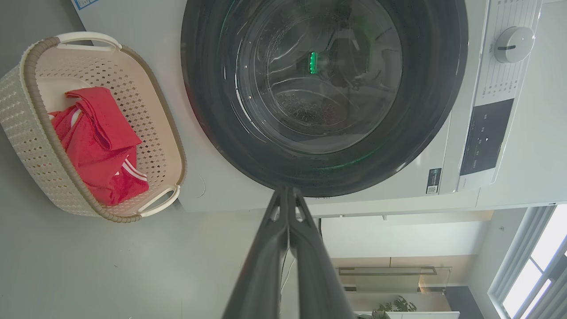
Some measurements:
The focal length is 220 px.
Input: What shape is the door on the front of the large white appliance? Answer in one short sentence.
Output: The door is round.
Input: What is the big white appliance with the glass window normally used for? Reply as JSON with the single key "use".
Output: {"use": "washing clothes"}
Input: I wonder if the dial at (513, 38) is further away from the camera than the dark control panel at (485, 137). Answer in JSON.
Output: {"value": false}
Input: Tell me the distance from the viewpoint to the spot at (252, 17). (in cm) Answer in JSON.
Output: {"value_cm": 36.3}
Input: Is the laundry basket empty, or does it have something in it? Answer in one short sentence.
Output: The basket has some red clothing in it.
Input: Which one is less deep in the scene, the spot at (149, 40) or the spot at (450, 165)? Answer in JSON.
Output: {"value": "spot at (149, 40)"}
